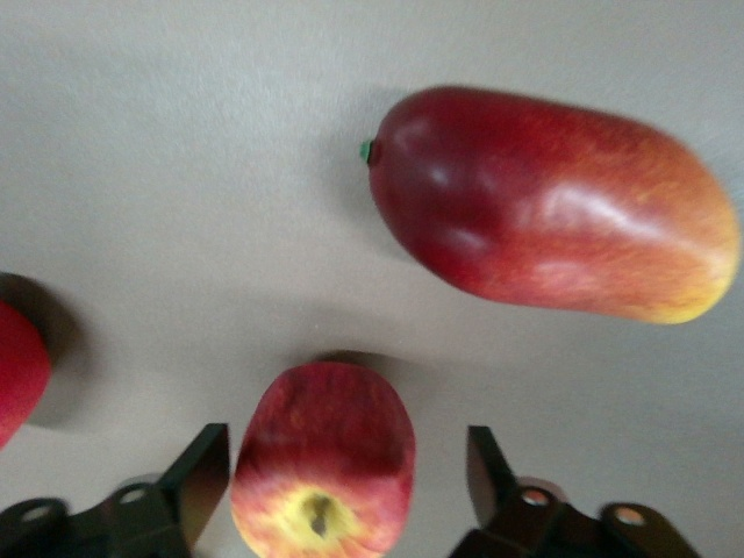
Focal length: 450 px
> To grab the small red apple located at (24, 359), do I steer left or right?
left
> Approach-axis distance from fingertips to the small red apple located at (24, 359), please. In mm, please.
about 21 mm
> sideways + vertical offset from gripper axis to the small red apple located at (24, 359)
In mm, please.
134 mm left, 29 mm up
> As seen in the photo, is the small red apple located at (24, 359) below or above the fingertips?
above
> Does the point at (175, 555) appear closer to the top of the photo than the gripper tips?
no
